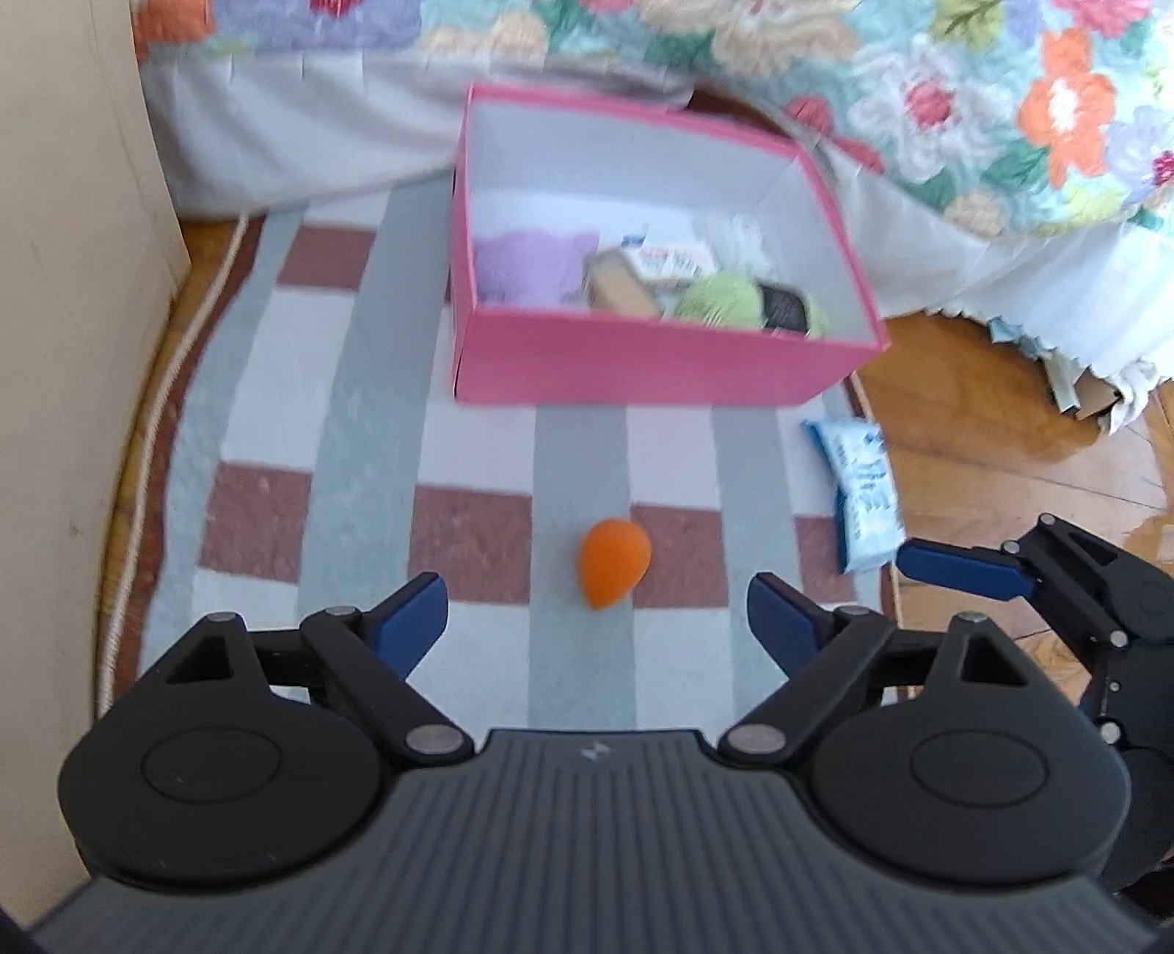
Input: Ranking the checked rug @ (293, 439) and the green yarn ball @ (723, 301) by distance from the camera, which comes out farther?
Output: green yarn ball
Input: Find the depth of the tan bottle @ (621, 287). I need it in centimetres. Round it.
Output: 39
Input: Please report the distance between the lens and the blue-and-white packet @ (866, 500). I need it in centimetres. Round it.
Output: 40
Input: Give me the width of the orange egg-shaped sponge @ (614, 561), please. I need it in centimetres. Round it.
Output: 4
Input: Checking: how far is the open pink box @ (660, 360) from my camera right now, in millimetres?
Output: 324
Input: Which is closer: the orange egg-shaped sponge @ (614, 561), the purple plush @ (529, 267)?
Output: orange egg-shaped sponge
